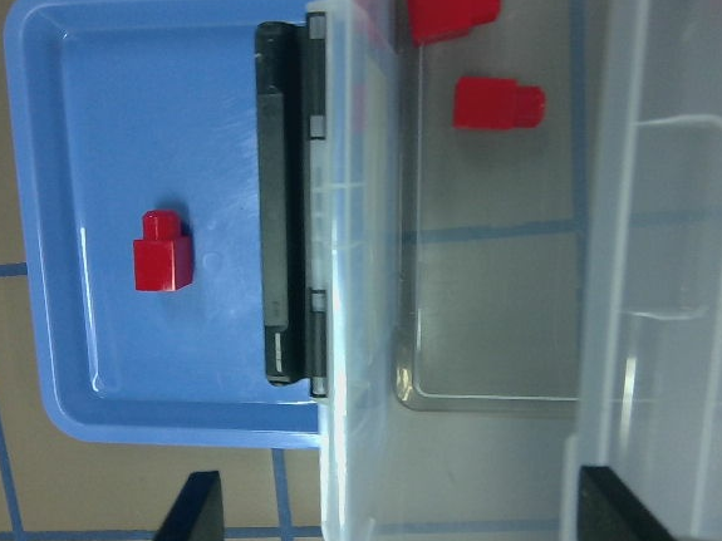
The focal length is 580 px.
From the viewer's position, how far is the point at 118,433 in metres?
0.462

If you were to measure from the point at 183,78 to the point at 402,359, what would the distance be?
0.267 m

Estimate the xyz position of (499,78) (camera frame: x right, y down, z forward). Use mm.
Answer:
(95, -132, 401)

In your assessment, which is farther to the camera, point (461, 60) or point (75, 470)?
point (75, 470)

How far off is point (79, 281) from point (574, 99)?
0.404 m

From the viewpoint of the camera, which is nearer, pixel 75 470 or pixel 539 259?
pixel 539 259

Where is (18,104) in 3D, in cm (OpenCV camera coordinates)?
(-25.6, -12.4, 43.0)

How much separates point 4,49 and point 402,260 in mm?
329

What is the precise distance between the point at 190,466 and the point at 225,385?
8.2 centimetres

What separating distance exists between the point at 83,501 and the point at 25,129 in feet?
1.046

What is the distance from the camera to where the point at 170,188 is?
450 mm

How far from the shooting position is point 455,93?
1.325 feet

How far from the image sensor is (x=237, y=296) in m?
0.456

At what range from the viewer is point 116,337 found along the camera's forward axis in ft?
1.562

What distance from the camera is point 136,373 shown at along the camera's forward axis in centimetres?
47.9

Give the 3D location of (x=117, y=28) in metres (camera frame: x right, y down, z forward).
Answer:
(-0.181, -0.180, 0.428)

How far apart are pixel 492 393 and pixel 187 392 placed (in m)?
0.245

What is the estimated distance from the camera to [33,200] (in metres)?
0.443

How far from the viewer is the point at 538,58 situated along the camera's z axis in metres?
0.409

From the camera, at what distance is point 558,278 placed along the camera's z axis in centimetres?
42.3
